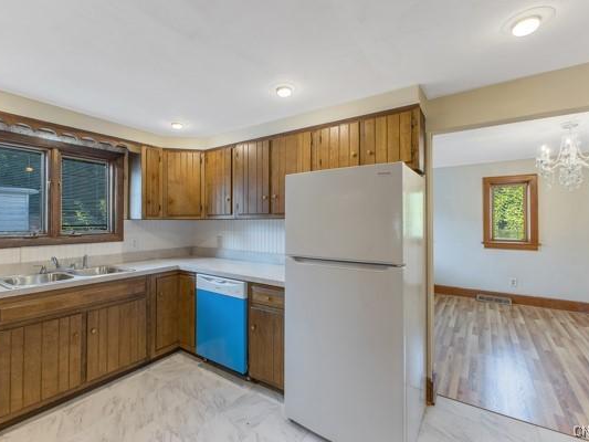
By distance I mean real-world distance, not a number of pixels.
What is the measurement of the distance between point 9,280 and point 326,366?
248 centimetres

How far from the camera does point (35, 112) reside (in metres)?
2.27

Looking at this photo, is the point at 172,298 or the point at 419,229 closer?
the point at 419,229

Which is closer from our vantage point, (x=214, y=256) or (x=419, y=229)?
(x=419, y=229)

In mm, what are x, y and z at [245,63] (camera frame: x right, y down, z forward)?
(-304, -968, 1797)

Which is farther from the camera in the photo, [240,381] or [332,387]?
[240,381]

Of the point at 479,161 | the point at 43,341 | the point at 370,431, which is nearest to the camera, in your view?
the point at 370,431

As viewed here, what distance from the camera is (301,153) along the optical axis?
2.62m

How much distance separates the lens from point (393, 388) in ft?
5.34

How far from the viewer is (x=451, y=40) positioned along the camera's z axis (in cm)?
159

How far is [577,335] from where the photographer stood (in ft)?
12.0

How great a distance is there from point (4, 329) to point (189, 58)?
211 centimetres

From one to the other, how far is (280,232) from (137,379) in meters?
1.86

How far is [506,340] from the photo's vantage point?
138 inches

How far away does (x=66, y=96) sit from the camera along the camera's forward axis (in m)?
2.21

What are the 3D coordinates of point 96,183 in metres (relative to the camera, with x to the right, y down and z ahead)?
(-2.06, -0.38, 2.96)

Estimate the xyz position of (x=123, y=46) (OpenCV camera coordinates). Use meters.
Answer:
(-0.95, -0.96, 1.59)

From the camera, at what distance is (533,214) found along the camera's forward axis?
4.81 m

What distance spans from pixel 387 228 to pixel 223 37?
1341 mm

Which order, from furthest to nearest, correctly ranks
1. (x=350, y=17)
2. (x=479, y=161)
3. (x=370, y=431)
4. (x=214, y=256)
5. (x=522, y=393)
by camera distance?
(x=479, y=161) > (x=214, y=256) > (x=522, y=393) > (x=370, y=431) > (x=350, y=17)

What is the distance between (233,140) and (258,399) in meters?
2.45

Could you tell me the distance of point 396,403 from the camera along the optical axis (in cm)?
162

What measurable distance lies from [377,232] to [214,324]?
1.79 metres
